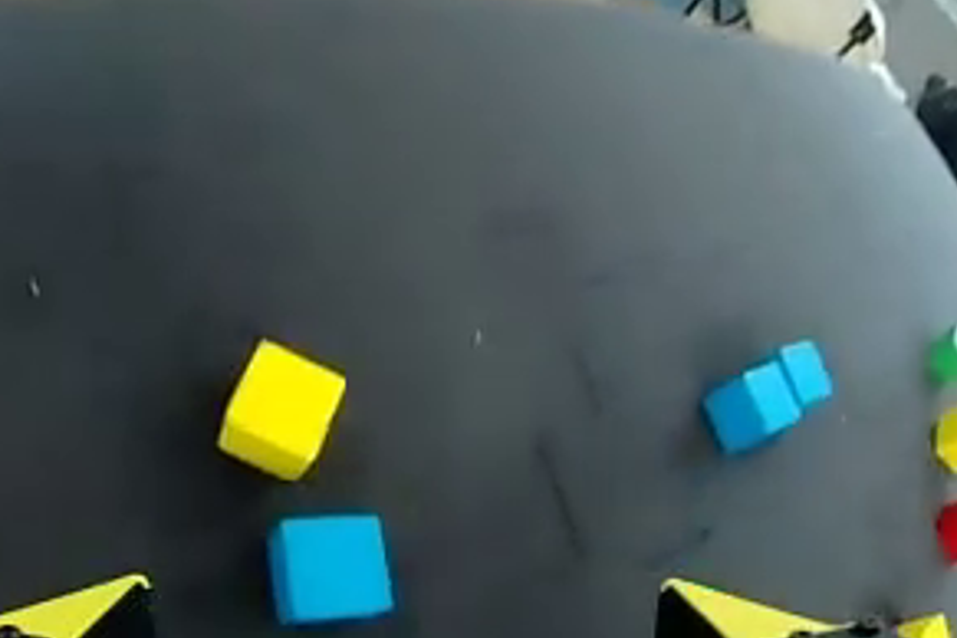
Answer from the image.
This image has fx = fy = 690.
A horizontal line sweeps down the photo from the top edge. Which of the small blue cube at (327, 567) or the yellow cube at (281, 406) does it touch first?
Answer: the yellow cube
Compared with the yellow cube at (281, 406), does the small blue cube at (327, 567) have more room between it and the photo's top edge?
Answer: yes
